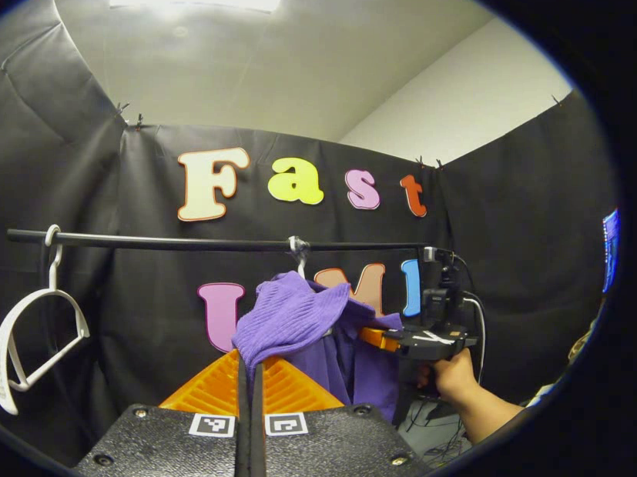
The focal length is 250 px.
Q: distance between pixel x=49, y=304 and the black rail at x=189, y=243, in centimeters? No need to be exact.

38 centimeters

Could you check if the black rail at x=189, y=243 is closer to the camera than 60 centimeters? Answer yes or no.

yes

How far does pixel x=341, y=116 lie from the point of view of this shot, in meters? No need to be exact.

2.16 meters

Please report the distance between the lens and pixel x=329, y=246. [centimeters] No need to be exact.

43 centimeters

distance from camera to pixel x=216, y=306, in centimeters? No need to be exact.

65 centimeters

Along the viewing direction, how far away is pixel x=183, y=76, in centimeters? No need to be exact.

129 centimeters

